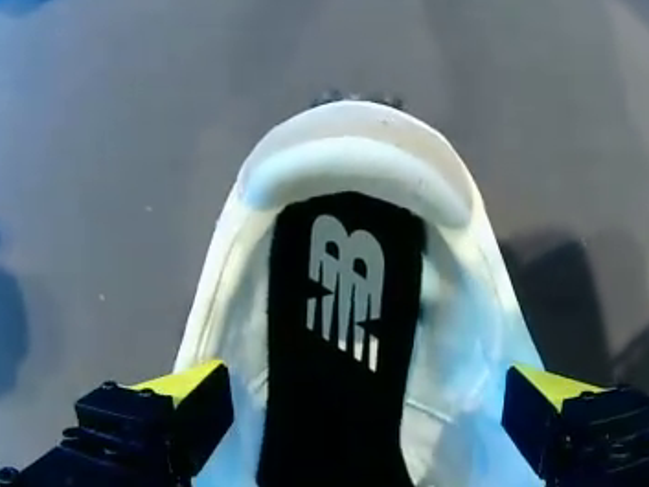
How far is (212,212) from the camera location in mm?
197

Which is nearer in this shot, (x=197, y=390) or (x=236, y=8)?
(x=197, y=390)

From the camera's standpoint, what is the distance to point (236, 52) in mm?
198

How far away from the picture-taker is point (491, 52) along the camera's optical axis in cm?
18.2

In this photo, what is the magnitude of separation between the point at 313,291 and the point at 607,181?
0.172 m

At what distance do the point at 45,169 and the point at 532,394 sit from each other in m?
0.289

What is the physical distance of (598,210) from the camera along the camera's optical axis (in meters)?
0.174

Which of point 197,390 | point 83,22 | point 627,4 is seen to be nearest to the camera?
point 197,390

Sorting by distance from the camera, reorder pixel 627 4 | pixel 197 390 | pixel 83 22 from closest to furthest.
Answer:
pixel 197 390 → pixel 627 4 → pixel 83 22

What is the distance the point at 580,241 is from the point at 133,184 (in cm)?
25.0

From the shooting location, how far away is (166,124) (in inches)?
7.94

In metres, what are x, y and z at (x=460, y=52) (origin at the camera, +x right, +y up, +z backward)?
(0.072, 0.104, -0.184)

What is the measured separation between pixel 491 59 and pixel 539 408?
181mm

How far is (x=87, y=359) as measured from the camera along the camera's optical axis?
20.5 centimetres

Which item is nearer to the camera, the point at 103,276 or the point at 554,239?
the point at 554,239

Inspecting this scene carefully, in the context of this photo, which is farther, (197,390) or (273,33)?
(273,33)

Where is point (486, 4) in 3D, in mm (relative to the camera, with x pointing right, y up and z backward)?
(92, 141, -183)

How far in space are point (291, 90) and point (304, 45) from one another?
29 millimetres

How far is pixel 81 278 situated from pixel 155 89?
12.2cm

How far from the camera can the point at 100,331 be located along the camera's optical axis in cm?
20.4

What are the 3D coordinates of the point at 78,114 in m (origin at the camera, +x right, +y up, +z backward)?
(-0.166, 0.081, -0.210)

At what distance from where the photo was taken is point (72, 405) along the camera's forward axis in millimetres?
207

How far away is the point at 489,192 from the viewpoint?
0.182 meters
